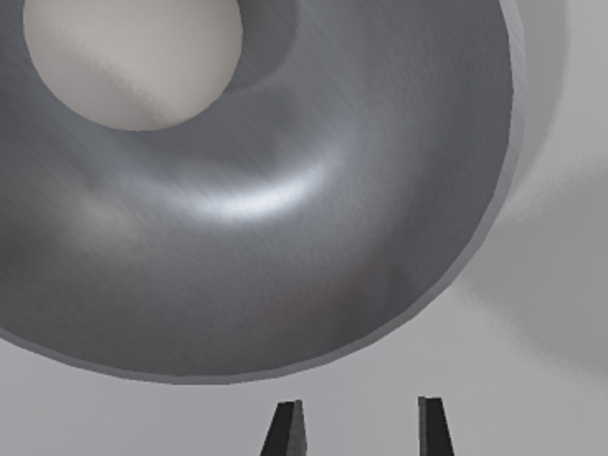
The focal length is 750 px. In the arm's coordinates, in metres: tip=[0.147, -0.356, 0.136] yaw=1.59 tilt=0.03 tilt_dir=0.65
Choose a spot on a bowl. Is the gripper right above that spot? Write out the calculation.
Bowl: pixel (308, 124)
Where the gripper would land: (366, 236)
Gap right in the image ≈ -0.015 m
Gap up in the image ≈ 0.025 m
Image right, in the arm's axes = (cos(yaw), sin(yaw)) = (cos(1.59), sin(1.59)) = (-0.019, 1.000)
Image up, in the arm's axes = (-sin(yaw), cos(yaw)) = (-1.000, -0.019)
Move = gap right × image right + gap up × image up = -0.015 × (-0.019, 1.000) + 0.025 × (-1.000, -0.019) = (-0.025, -0.015) m
Target = tip + move = (0.147, -0.356) + (-0.025, -0.015) = (0.122, -0.371) m
Distance to move = √((-0.025)² + (-0.015)²) = 0.029 m
Lined up (within 0.02 m)? 0.029 ≥ 0.02, so no
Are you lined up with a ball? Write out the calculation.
Ball: pixel (133, 27)
Where the gripper would land: (366, 236)
Gap right in the image ≈ -0.039 m
Gap up in the image ≈ 0.066 m
Image right, in the arm's axes = (cos(yaw), sin(yaw)) = (cos(1.59), sin(1.59)) = (-0.019, 1.000)
Image up, in the arm's axes = (-sin(yaw), cos(yaw)) = (-1.000, -0.019)
Move = gap right × image right + gap up × image up = -0.039 × (-0.019, 1.000) + 0.066 × (-1.000, -0.019) = (-0.065, -0.040) m
Target = tip + move = (0.147, -0.356) + (-0.065, -0.040) = (0.082, -0.396) m
Distance to move = √((-0.065)² + (-0.040)²) = 0.076 m
Lined up (within 0.02 m)? 0.076 ≥ 0.02, so no
